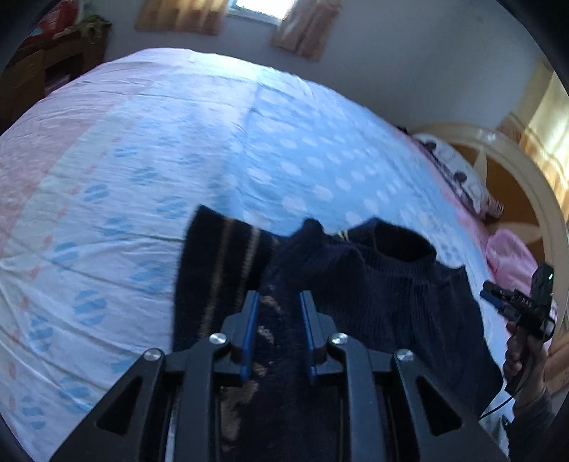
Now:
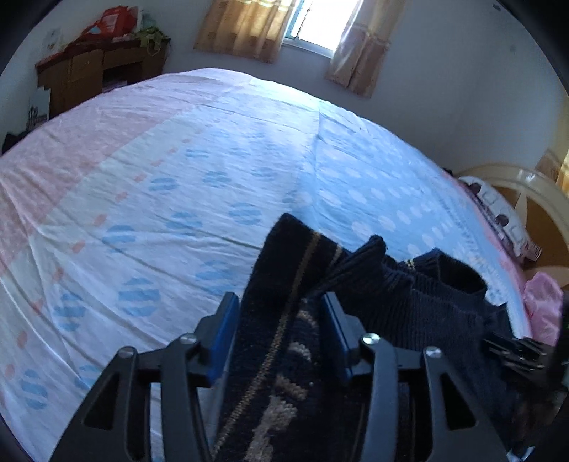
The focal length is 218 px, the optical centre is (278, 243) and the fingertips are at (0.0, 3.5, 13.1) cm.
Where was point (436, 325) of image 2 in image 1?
[386, 300]
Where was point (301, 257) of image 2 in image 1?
[218, 245]
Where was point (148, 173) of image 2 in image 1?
[82, 183]
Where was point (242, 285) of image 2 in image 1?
[172, 280]
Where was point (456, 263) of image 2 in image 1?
[399, 230]
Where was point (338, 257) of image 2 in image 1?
[257, 240]
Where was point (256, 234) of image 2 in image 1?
[182, 226]
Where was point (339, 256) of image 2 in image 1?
[258, 238]
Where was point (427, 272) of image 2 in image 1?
[365, 243]
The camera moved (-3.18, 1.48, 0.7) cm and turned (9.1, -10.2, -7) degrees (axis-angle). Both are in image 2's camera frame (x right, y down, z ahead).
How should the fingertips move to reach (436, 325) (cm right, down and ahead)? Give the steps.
In image 1: (386, 300)
Lens distortion: too large to triangulate
Depth by eye ≈ 14.5 cm
Right of the camera ≈ 14.1 cm
Down from the camera ≈ 7.2 cm
Offset = (right, down, depth) - fingertips = (14.1, 7.2, 14.5) - (0.0, 3.5, 13.1) = (14.1, 3.7, 1.4) cm
Between the fingers? no
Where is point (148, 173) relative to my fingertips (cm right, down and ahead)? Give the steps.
In image 1: (82, 183)
Lens distortion: too large to triangulate
Depth by eye ≈ 18.8 cm
Right of the camera ≈ -13.4 cm
Down from the camera ≈ -7.3 cm
Offset = (right, down, depth) - fingertips = (-13.4, -7.3, 18.8) - (0.0, 3.5, 13.1) = (-13.4, -10.8, 5.7) cm
Between the fingers? no
